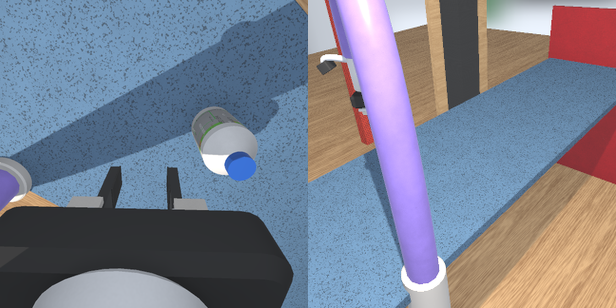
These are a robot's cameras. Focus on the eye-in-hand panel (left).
**Question:** what is distance between the bottle at x=225, y=143 and the spot at x=133, y=200
A. 24.2 cm
B. 11.2 cm
C. 5.2 cm
**Answer:** A. 24.2 cm

**Question:** how far is the spot at x=231, y=51 from the spot at x=45, y=191 in real life
A. 89.1 cm
B. 41.2 cm
**Answer:** B. 41.2 cm

**Question:** Checking: how far is the spot at x=193, y=84 from my camera right now?
A. 8.4 cm
B. 32.2 cm
C. 16.4 cm
D. 4.3 cm
**Answer:** B. 32.2 cm

